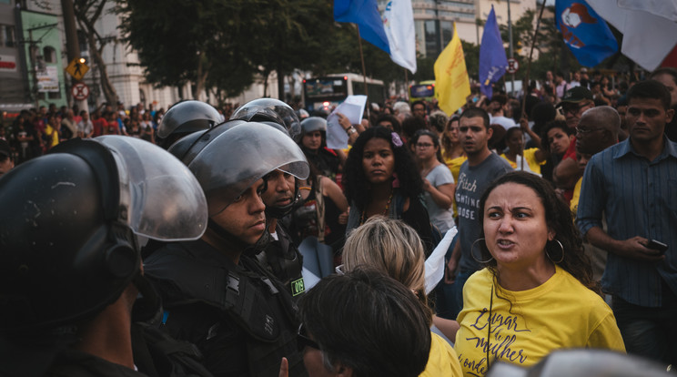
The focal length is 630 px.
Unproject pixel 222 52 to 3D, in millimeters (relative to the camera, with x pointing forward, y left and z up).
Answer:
(25609, 4685, 5494)

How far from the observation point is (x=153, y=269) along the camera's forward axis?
2.14 metres

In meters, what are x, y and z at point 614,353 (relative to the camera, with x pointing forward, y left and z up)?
(0.63, -0.27, -0.16)

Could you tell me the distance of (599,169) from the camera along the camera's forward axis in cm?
387

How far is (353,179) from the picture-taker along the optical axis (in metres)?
4.88

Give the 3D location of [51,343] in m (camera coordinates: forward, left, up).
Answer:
(1.35, 0.61, -0.33)

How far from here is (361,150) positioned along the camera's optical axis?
495cm

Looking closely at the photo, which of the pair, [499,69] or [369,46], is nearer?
[499,69]

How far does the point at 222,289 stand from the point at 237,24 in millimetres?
22358

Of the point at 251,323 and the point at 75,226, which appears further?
the point at 251,323

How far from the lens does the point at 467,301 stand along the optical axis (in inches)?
117

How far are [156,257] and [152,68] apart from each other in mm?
26772

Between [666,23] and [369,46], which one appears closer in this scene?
[666,23]

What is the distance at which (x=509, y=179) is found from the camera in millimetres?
2895

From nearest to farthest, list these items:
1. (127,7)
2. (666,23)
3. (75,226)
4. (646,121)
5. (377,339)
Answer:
(75,226)
(377,339)
(646,121)
(666,23)
(127,7)

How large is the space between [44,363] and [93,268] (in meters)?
0.21

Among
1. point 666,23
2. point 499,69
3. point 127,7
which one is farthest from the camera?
point 127,7

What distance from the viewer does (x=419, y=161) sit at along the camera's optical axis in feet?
21.7

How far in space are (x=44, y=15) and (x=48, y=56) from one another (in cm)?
435

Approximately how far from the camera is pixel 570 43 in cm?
789

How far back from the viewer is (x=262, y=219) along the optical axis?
8.02 ft

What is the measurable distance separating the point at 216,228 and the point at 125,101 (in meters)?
63.3

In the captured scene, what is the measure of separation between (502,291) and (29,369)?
6.67 ft
